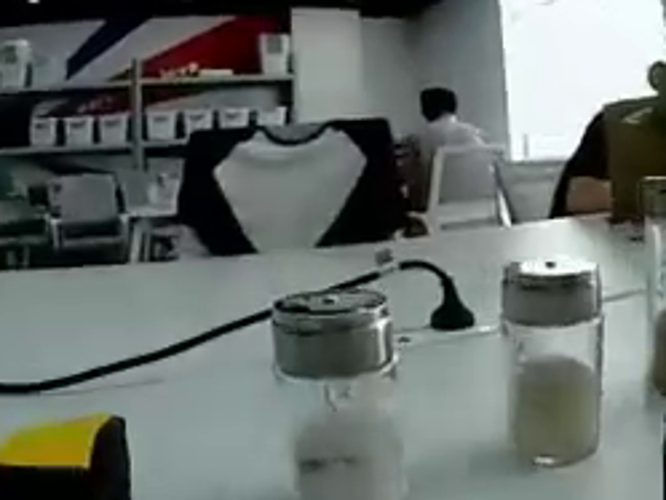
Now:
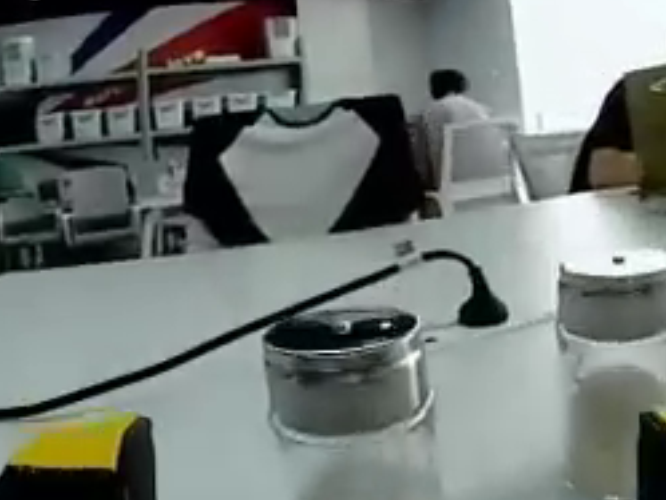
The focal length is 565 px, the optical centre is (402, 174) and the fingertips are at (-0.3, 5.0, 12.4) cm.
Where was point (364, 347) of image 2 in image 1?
[348, 314]
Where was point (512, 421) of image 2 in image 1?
[466, 401]
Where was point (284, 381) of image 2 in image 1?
[287, 336]
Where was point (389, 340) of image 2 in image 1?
[366, 310]
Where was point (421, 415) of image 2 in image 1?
[388, 367]
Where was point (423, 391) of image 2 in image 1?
[389, 351]
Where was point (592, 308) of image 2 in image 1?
[526, 301]
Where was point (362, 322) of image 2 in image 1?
[347, 300]
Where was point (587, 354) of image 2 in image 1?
[526, 341]
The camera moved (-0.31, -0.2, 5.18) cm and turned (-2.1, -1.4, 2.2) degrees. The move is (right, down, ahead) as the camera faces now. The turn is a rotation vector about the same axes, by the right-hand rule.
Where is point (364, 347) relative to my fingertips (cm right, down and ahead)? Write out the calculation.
Match in image 1: (348, 314)
Lens distortion: small
Without the rotation = (348, 314) rotated by (2.1, 1.4, -2.2) degrees = (367, 294)
Disparity in y = 294 - 347 = -53 px
Pixels from centre = 294 - 174 = 120 px
Depth = (focal length * move down - pixels from centre * move ahead) / disparity = (565 * (-0.2) - 120 * 5.18) / (-53) = (-113 - 621.6) / (-53) = -734.6 / (-53) = 13.9 cm
Right of the camera ≈ -1.0 cm
Down from the camera ≈ 4.4 cm
From the fingertips = (right, down, depth) - fingertips = (-1.0, 4.4, 13.9) - (-0.3, 5.0, 12.4) = (-0.7, -0.6, 1.5) cm
Between the fingers? maybe
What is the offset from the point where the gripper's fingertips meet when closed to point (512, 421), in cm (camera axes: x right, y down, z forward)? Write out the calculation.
Match in image 1: (466, 401)
Lens distortion: too large to triangulate
Depth ≈ 24.9 cm
Right of the camera ≈ 5.3 cm
Down from the camera ≈ 11.9 cm
From the fingertips = (right, down, depth) - fingertips = (5.3, 11.9, 24.9) - (-0.3, 5.0, 12.4) = (5.6, 6.9, 12.5) cm
Between the fingers? no
